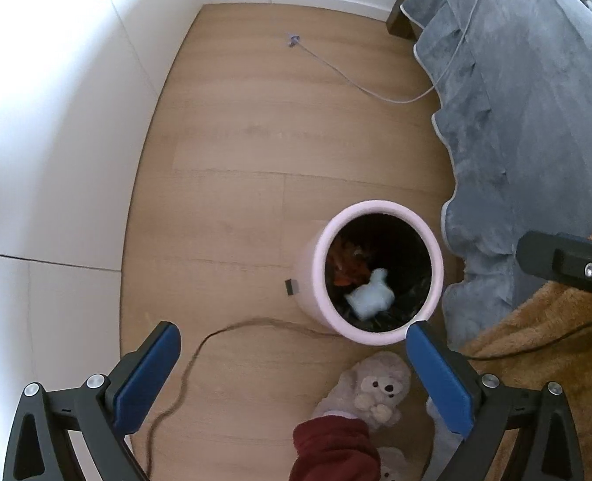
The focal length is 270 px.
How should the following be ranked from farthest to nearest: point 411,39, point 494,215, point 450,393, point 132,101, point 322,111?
1. point 411,39
2. point 322,111
3. point 132,101
4. point 494,215
5. point 450,393

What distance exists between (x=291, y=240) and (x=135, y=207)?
1.099 ft

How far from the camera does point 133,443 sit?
1.304 ft

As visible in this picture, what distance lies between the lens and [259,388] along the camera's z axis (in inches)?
18.10

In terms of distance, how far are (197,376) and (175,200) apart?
1.160 feet

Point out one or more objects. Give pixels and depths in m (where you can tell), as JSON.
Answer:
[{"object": "white wall", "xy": [48, 115]}, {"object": "grey blanket", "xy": [530, 92]}, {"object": "pink round bin", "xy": [311, 277], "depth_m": 0.288}, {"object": "crumpled white tissue", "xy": [370, 297], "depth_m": 0.402}, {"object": "orange-brown fleece", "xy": [575, 356]}]

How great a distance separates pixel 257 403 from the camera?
1.488 feet

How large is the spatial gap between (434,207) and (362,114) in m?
0.276

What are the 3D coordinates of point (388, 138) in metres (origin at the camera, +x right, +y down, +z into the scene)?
(0.218, -0.240, 0.572)

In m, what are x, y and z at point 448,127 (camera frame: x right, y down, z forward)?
(0.280, -0.207, 0.401)

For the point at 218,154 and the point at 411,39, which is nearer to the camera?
the point at 218,154

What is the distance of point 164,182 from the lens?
0.502 meters

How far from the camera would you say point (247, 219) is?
509mm

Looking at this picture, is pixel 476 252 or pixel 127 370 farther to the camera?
pixel 476 252

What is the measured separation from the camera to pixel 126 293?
456 millimetres

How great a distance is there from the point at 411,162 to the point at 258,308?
469 mm

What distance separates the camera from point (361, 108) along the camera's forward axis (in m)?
0.578

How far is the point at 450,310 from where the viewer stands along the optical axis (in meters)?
0.379
